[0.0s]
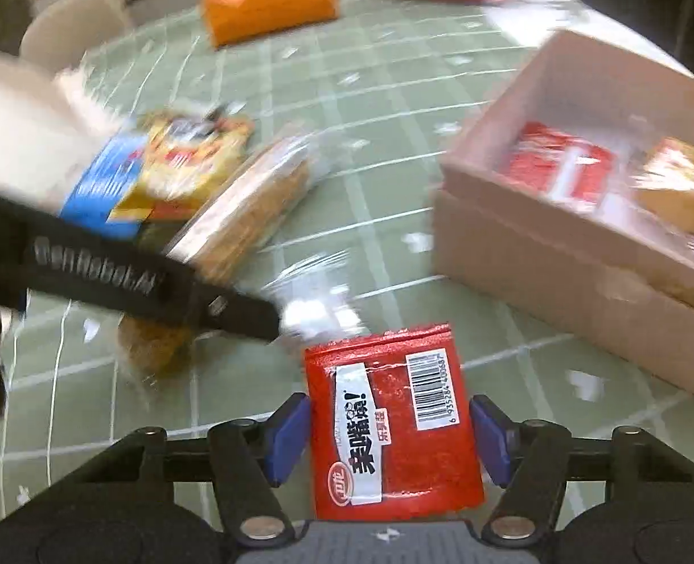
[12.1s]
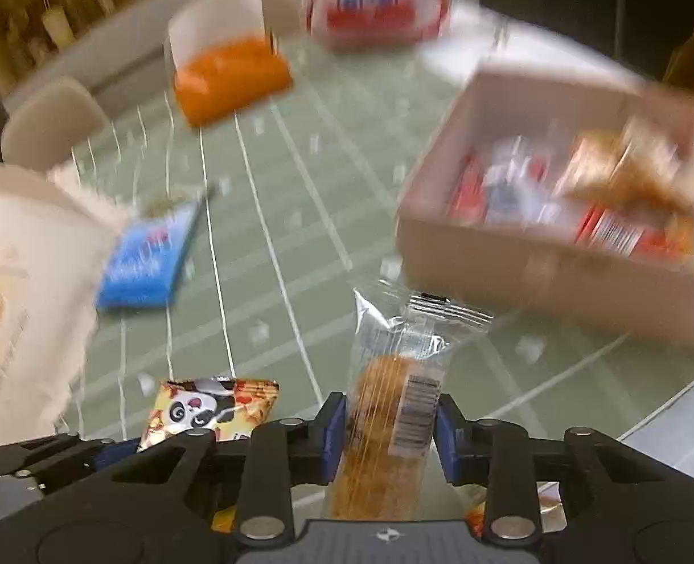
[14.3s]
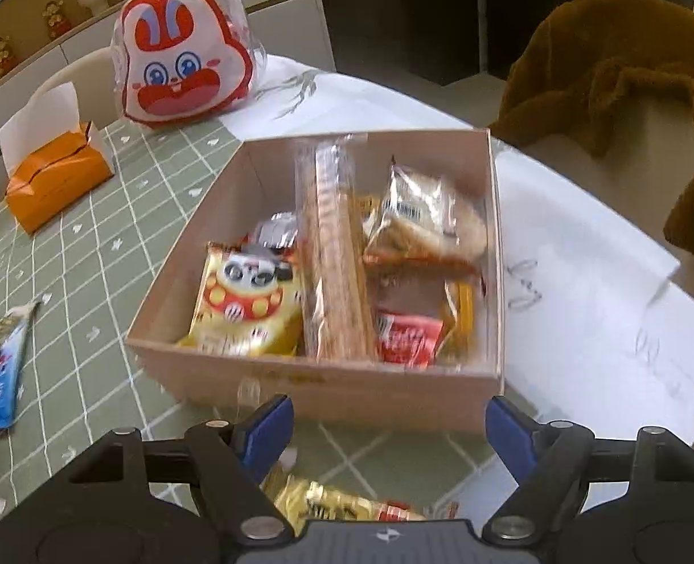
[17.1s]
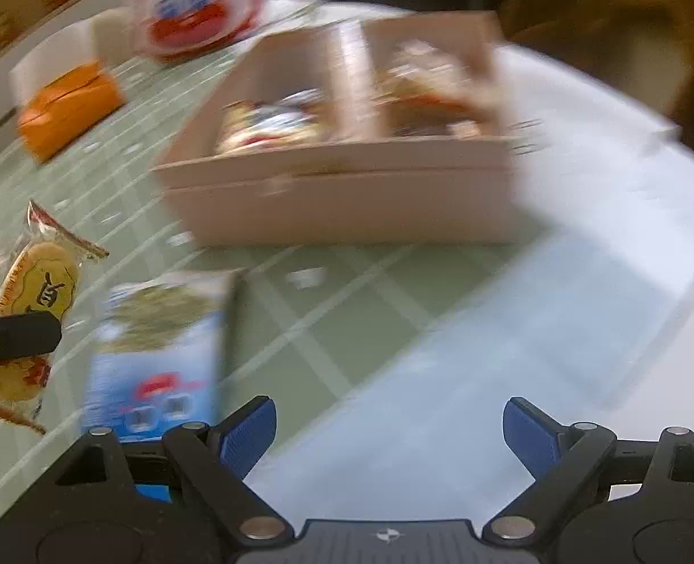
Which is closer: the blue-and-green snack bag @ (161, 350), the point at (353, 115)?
the blue-and-green snack bag @ (161, 350)
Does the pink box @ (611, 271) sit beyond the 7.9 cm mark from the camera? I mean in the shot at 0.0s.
yes
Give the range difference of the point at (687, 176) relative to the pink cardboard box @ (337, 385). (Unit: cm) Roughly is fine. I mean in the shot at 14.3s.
21 cm
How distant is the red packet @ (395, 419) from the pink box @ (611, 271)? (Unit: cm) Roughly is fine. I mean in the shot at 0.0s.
10 cm
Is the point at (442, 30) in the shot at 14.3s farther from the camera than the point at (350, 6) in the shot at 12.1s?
yes
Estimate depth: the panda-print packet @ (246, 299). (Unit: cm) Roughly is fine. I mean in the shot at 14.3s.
25 cm
